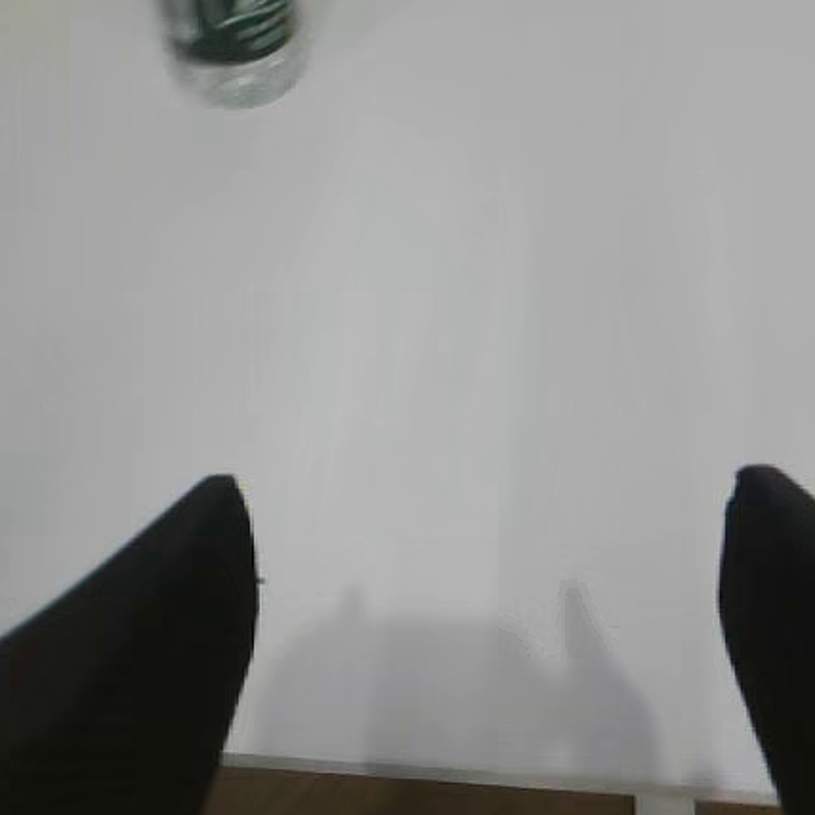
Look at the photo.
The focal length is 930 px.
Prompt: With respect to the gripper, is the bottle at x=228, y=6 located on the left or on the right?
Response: left

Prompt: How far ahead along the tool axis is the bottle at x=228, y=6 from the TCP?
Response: 31.0 cm

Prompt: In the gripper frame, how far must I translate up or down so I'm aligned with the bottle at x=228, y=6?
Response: 4.1 cm up

